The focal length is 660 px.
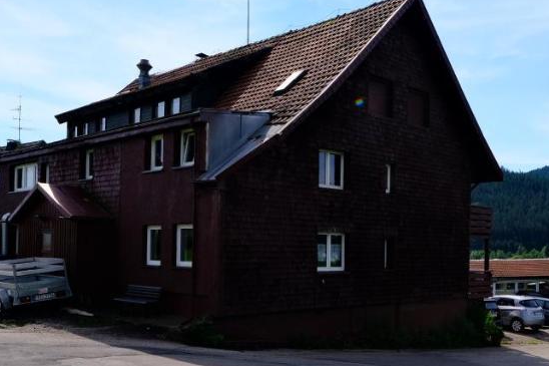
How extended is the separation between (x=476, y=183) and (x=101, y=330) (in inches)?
613

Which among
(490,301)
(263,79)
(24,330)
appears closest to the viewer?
(24,330)

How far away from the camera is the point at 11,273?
20.9 m

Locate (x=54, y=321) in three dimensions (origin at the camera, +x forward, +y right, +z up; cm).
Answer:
(1971, -593, -391)

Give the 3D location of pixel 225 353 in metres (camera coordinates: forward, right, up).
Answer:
(16.25, -1.13, -4.14)

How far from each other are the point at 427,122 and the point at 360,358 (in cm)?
995

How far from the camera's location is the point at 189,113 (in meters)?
19.6

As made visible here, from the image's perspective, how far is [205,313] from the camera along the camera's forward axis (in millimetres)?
18452

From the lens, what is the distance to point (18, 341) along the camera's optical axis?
16188 mm

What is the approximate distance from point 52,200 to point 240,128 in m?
7.01

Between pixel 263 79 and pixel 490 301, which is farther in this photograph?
pixel 490 301

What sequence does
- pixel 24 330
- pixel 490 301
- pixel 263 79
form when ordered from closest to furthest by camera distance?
1. pixel 24 330
2. pixel 263 79
3. pixel 490 301

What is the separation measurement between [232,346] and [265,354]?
145 cm

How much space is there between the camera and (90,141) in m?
24.1

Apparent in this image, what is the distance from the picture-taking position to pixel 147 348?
51.5 ft

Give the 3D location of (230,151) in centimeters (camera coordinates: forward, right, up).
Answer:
(1953, -112, 83)

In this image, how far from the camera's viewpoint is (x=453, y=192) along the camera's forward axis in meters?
24.6

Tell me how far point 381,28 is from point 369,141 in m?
3.58

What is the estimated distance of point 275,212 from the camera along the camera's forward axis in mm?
19297

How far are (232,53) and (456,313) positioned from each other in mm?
13557

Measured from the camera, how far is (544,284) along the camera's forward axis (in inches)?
1697

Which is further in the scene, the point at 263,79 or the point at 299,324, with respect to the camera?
the point at 263,79
